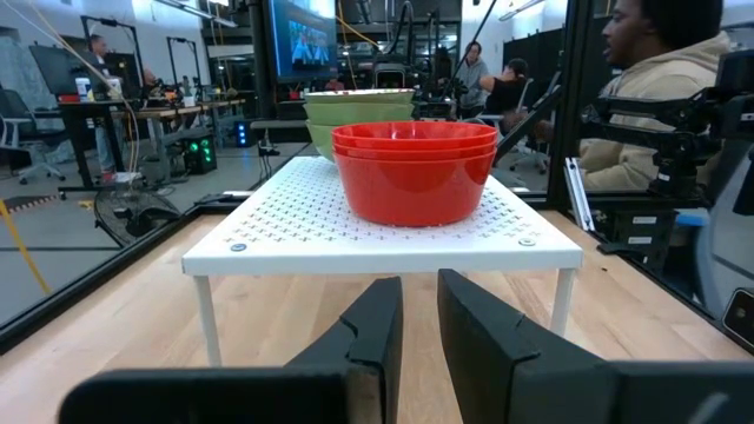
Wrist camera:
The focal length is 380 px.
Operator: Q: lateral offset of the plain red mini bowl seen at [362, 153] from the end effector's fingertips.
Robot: 2.2 cm to the left
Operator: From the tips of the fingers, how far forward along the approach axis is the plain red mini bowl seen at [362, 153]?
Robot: roughly 15.2 cm
